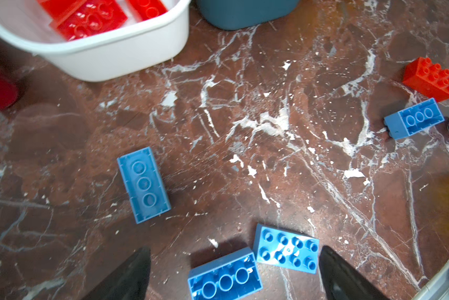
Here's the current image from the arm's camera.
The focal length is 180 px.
Would pushing the red lego at (429,80) toward the gripper mean moving it leftward in the camera's view? yes
From the camera's view, which way, left or right, would the blue lego at (143,182) need to slide to meet the gripper? right
Ignoring the half of the frame that the red lego at (429,80) is in, which half remains to look at, right or left? left
To find the blue lego at (143,182) in a copy of this photo flipped top-to-bottom, should you look on the left or right? left
